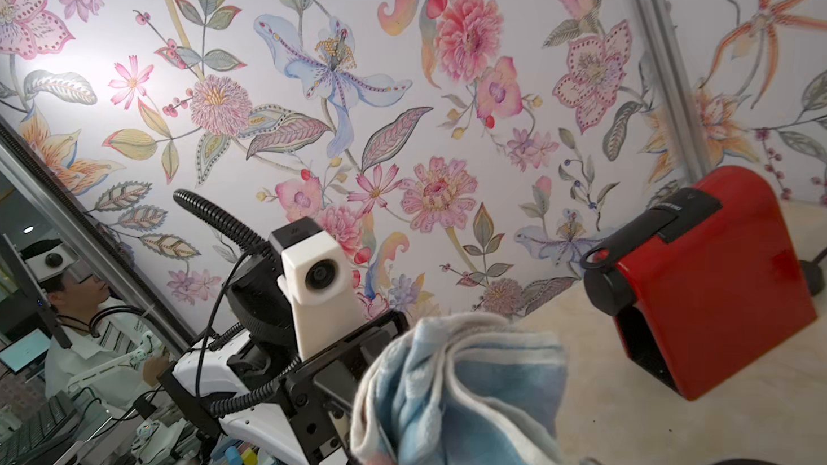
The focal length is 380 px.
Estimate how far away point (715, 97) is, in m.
0.664
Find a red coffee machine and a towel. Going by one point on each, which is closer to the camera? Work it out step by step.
Red coffee machine: pixel (697, 278), depth ≈ 43.1 cm
Towel: pixel (456, 405), depth ≈ 15.0 cm
Comparison: 15.0 < 43.1
Answer: towel
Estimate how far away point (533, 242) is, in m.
0.798
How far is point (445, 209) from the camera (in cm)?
75.5
